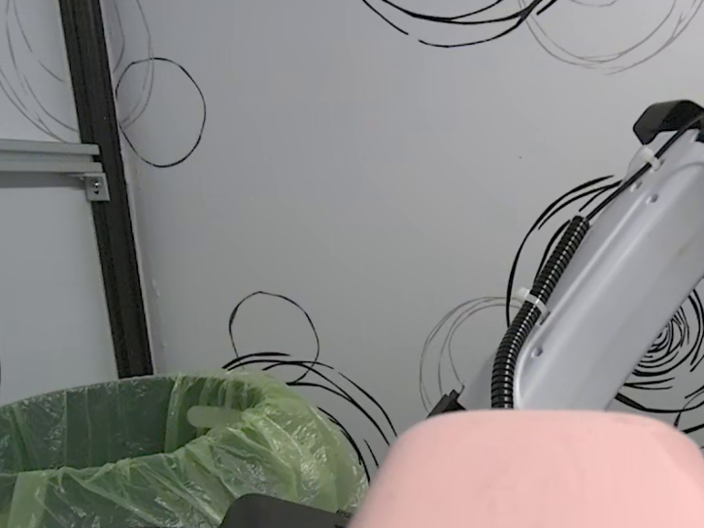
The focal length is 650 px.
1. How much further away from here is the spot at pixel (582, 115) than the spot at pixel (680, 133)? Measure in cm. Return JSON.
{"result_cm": 37.9}
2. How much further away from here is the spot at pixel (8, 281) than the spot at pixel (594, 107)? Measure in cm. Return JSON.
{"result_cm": 14.5}
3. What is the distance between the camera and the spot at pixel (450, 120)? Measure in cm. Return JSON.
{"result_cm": 77.0}
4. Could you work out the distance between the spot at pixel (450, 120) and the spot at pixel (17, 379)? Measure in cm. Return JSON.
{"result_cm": 55.0}
